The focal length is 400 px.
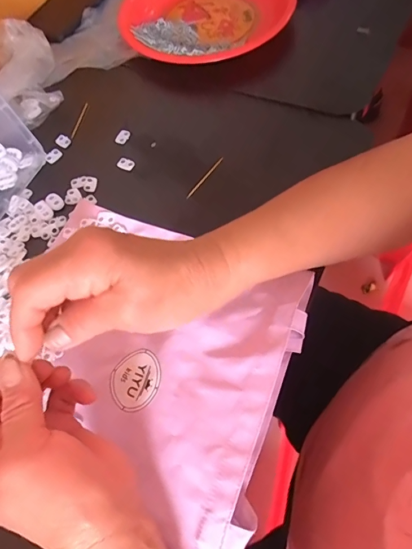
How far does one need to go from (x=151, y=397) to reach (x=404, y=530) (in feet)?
0.572

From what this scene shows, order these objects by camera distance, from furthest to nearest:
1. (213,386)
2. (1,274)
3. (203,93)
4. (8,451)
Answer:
1. (203,93)
2. (1,274)
3. (213,386)
4. (8,451)

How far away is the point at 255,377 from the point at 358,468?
0.098 m

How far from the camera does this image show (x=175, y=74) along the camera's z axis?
19.21 inches

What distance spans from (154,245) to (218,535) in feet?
0.608

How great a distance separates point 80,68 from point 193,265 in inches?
15.72

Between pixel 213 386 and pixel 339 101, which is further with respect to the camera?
pixel 339 101

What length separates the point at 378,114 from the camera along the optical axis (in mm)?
1378

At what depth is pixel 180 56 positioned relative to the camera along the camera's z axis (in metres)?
0.469

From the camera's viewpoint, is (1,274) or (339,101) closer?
(1,274)

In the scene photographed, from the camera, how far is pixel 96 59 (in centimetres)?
51.8

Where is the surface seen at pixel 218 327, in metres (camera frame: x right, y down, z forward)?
(0.010, 0.042, 0.320)

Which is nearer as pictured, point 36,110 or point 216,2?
point 36,110

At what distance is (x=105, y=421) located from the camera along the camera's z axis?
12.45 inches

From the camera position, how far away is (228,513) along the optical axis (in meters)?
0.260

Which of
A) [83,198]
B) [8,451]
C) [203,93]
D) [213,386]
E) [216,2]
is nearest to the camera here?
[8,451]

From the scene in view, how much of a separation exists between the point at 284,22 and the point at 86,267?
44.0cm

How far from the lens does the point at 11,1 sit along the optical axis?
526 millimetres

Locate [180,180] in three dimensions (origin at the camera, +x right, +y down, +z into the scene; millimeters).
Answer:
(-27, -100, 420)

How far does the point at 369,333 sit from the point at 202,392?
34.3cm

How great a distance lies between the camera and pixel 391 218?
1.001ft

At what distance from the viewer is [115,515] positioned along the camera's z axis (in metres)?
0.218

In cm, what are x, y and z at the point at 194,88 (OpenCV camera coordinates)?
(-1.3, -22.9, 48.3)
